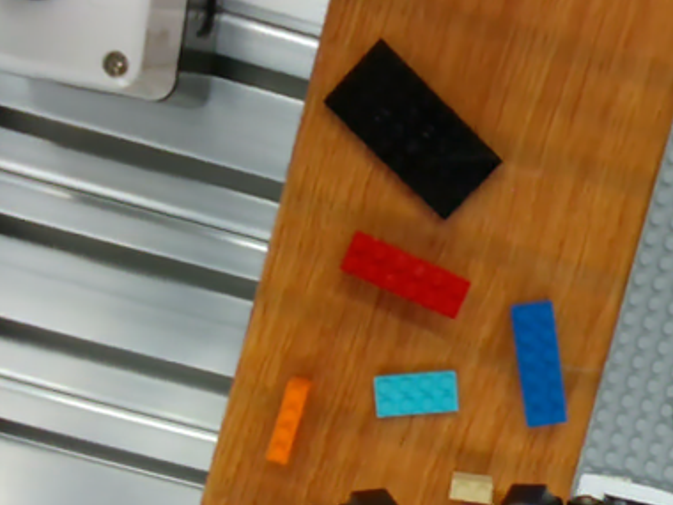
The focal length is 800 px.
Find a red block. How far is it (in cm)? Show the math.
Location: (406, 275)
Endpoints: (347, 249), (463, 302)
Span in pixels = √((463 - 347)² + (302 - 249)²) = 128 px
Real span ≈ 4.8 cm
Depth = focal length × real span / span in pixels = 800 × 4.8 / 128 = 30.0 cm
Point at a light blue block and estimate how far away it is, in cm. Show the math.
Location: (417, 392)
Endpoints: (374, 397), (457, 390)
Span in pixels = √((457 - 374)² + (397 - 390)²) = 83 px
Real span ≈ 3.3 cm
Depth = focal length × real span / span in pixels = 800 × 3.3 / 83 = 31.8 cm
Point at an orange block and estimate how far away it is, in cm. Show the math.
Location: (289, 420)
Endpoints: (275, 464), (300, 379)
Span in pixels = √((300 - 275)² + (464 - 379)²) = 89 px
Real span ≈ 3.5 cm
Depth = focal length × real span / span in pixels = 800 × 3.5 / 89 = 31.5 cm
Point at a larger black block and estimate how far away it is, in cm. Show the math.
Location: (411, 128)
Endpoints: (351, 70), (472, 190)
Span in pixels = √((472 - 351)² + (190 - 70)²) = 170 px
Real span ≈ 6.2 cm
Depth = focal length × real span / span in pixels = 800 × 6.2 / 170 = 29.2 cm
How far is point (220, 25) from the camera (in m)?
0.299
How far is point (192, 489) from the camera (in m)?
0.322
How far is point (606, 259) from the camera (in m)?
0.309
